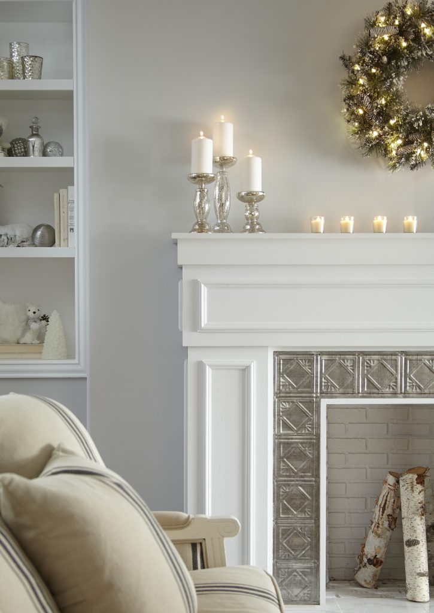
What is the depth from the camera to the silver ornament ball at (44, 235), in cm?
259.6
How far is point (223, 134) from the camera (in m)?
2.37
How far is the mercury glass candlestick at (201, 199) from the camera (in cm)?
233.8
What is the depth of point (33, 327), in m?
2.62
